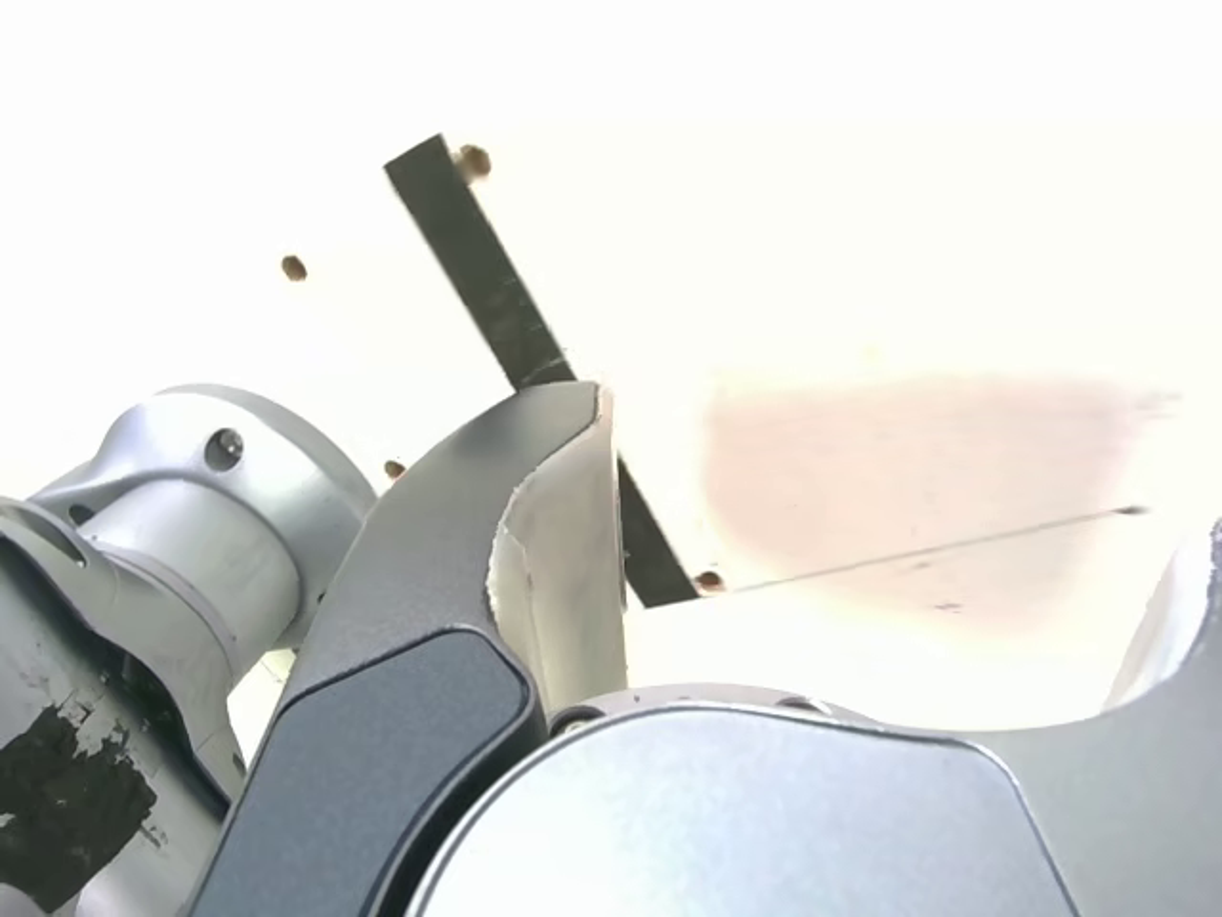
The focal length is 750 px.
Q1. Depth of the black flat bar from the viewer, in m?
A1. 0.181

